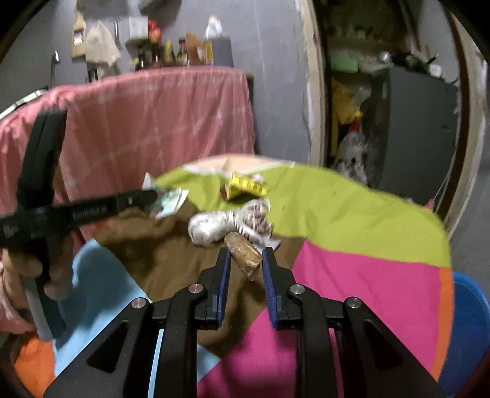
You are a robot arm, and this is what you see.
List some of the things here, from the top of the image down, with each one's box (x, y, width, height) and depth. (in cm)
1. glass bottle: [176, 38, 12, 28], 59.9 cm
2. glass bottle: [164, 40, 11, 26], 58.4 cm
3. glass bottle: [135, 46, 11, 25], 55.9 cm
4. pink checkered cloth: [0, 67, 255, 147], 26.6 cm
5. yellow cloth: [330, 80, 33, 76], 122.7 cm
6. clear plastic bag: [333, 131, 35, 54], 130.4 cm
7. beige cloth: [183, 154, 112, 20], 35.4 cm
8. yellow cloth: [157, 164, 294, 104], 22.6 cm
9. yellow small box: [229, 174, 39, 23], 26.0 cm

